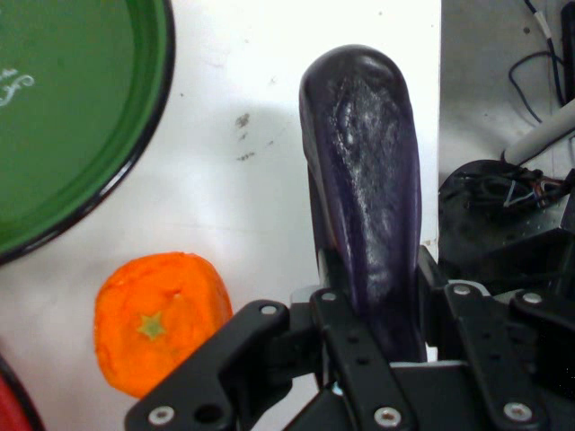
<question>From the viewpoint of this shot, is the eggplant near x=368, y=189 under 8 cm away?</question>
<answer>no</answer>
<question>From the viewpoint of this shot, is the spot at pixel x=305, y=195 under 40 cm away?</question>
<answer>yes</answer>
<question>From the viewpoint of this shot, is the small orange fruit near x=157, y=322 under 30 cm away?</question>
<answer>yes</answer>
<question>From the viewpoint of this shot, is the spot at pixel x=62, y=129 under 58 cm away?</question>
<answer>yes</answer>
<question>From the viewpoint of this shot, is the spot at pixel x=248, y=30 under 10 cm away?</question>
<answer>no</answer>
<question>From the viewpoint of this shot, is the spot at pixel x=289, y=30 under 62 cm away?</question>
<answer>yes</answer>
